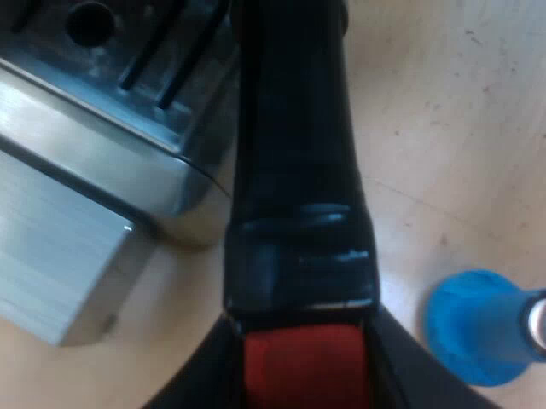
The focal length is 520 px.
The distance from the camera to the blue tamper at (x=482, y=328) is 7.8 inches.
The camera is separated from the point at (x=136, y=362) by 9.0 inches.
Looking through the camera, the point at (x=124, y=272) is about 8.2 inches away.
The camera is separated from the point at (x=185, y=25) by 7.9 inches.
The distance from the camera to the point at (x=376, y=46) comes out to 10.4 inches.
